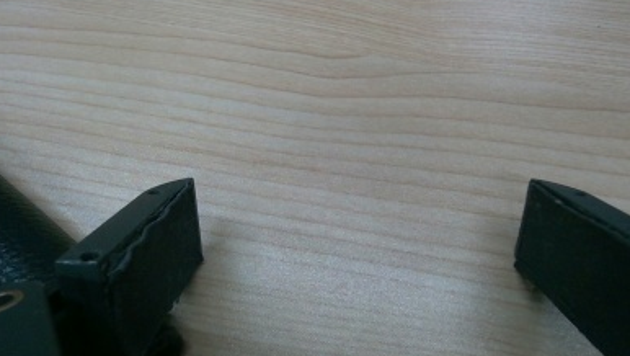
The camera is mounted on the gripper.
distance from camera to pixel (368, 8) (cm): 14.1
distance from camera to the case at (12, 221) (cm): 8.5
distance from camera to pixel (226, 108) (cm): 12.2
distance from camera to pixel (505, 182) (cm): 10.5
